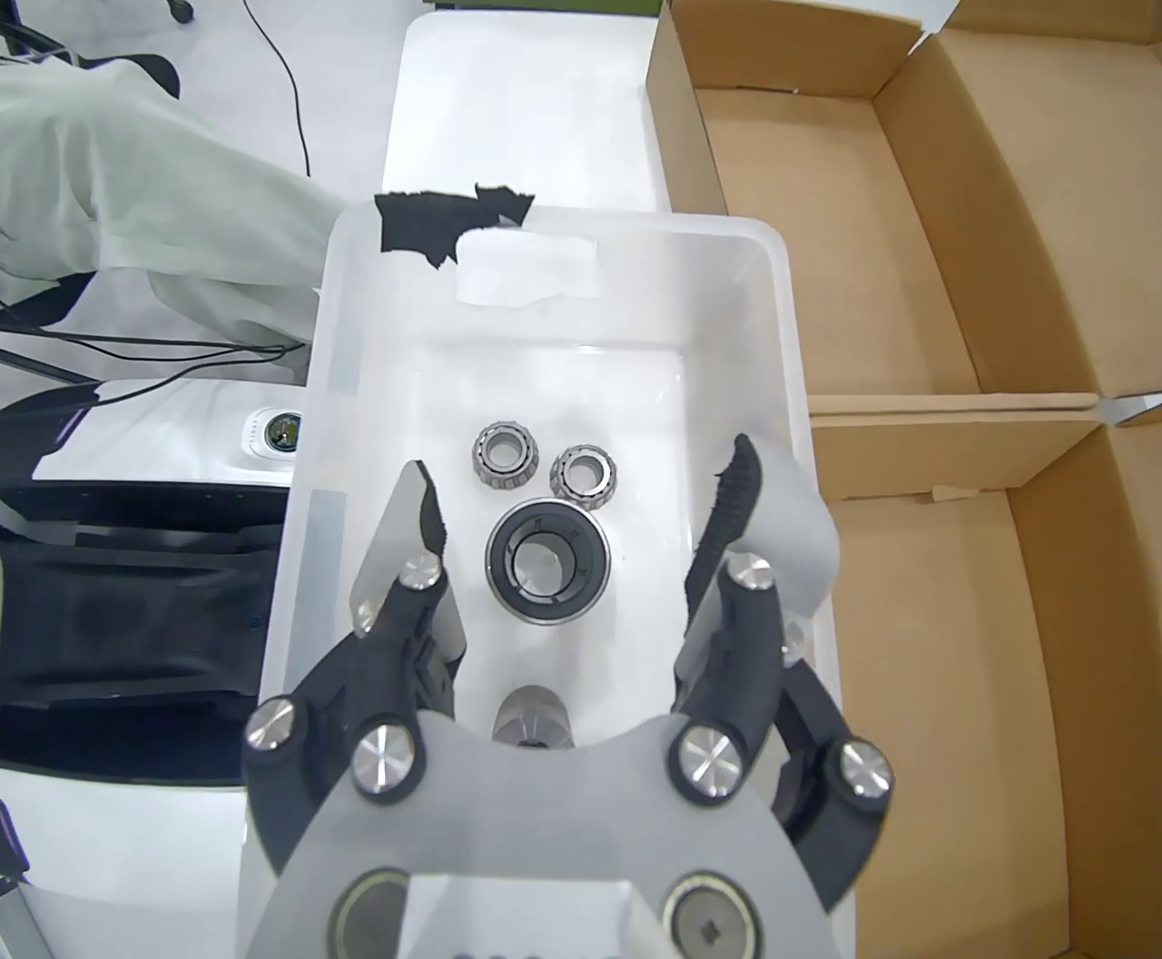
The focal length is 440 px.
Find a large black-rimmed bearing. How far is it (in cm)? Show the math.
Position in the image: (546, 534)
Edge pixels: (522, 504), (573, 618)
Size in pixels = √((573 − 522)² + (618 − 504)²) = 125 px
True size ≈ 5.2 cm
Depth = focal length × true size / size in pixels = 440 × 5.2 / 125 = 18.3 cm
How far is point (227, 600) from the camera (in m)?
0.507
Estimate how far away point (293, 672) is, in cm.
14.5
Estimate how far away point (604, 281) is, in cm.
22.1
